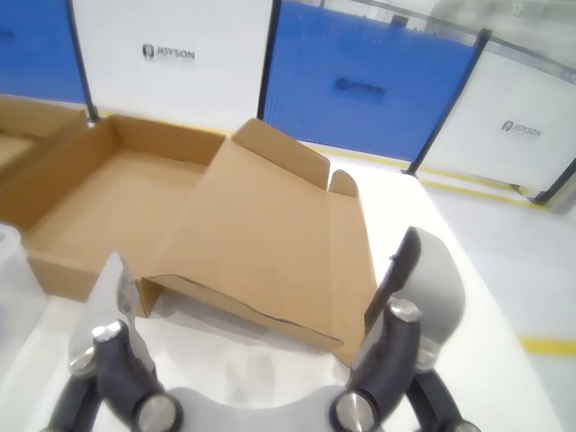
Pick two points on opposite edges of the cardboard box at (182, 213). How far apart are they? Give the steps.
Real size ≈ 48.8 cm
Edge pixels: (15, 174), (370, 257)
Size in pixels = √((370 - 15)² + (257 - 174)²) = 365 px
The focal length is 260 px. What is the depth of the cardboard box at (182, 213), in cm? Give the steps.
Depth = focal length · real size / size in pixels = 260 · 48.8 / 365 = 34.8 cm
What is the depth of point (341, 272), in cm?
35.6
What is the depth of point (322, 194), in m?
0.473
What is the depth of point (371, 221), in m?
0.461
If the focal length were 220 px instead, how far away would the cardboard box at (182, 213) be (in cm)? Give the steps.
Depth = focal length · real size / size in pixels = 220 · 48.8 / 365 = 29.4 cm
